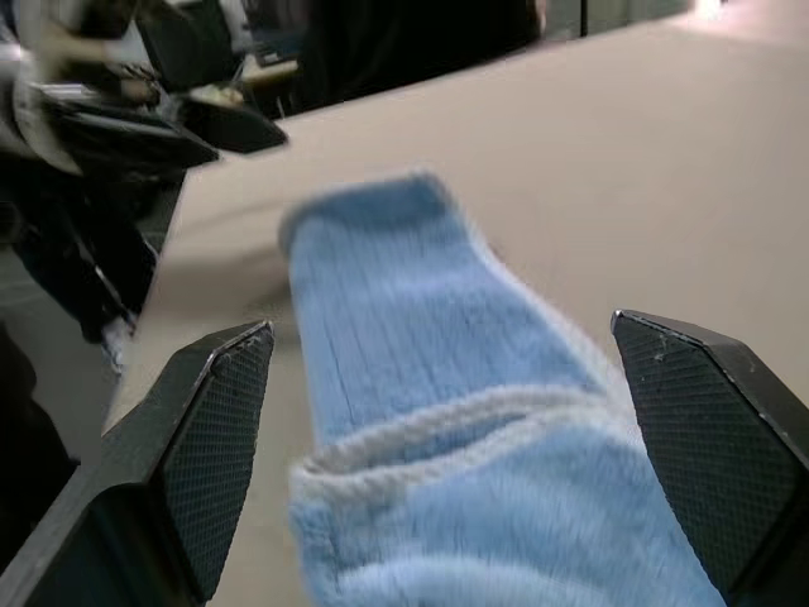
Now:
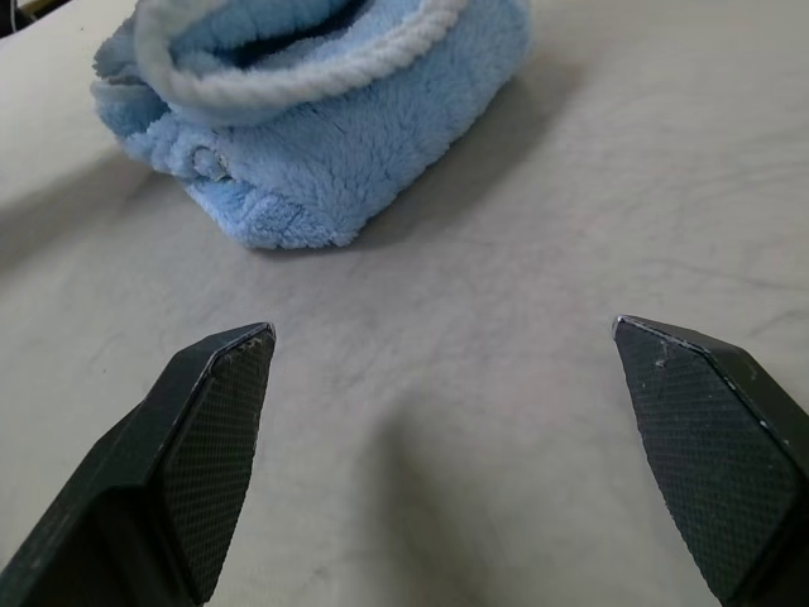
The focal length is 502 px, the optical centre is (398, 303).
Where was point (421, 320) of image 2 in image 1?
out of view
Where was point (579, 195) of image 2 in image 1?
out of view
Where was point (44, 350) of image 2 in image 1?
out of view
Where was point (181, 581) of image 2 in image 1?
on the gripper
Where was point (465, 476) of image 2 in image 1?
out of view
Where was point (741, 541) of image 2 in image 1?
on the gripper
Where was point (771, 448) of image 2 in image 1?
on the gripper
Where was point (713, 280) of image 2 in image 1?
out of view
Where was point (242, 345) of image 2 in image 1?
on the gripper
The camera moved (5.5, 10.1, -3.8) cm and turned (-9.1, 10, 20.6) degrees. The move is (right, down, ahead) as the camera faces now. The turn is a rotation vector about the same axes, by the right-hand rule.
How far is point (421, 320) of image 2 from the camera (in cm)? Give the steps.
Match in image 1: out of view, so can't triangulate
Depth ≈ 13.9 cm
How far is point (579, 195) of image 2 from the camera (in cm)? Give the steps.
Match in image 1: out of view, so can't triangulate
Depth ≈ 14.4 cm
